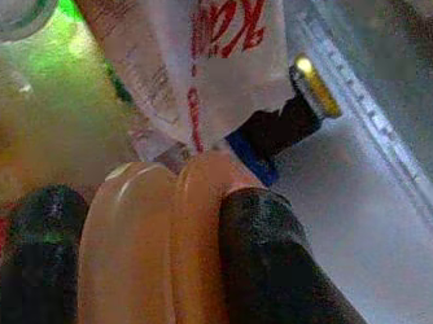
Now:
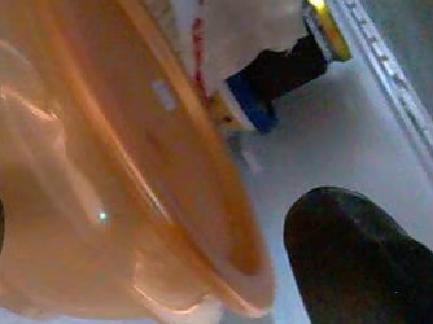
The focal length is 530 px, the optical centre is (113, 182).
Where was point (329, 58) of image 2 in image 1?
[321, 116]
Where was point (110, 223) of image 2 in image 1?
moved
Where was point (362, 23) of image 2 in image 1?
[350, 83]
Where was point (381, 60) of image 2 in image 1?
[370, 115]
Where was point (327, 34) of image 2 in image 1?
[316, 94]
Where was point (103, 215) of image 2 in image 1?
moved
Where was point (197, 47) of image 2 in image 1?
[193, 112]
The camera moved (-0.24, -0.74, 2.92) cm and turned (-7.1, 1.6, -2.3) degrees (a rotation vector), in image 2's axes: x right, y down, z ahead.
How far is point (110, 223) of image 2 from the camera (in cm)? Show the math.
Match in image 1: it moved, so can't triangulate
Depth by eye ≈ 10.8 cm
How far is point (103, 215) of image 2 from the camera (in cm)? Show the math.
Match in image 1: it moved, so can't triangulate
Depth by eye ≈ 10.6 cm
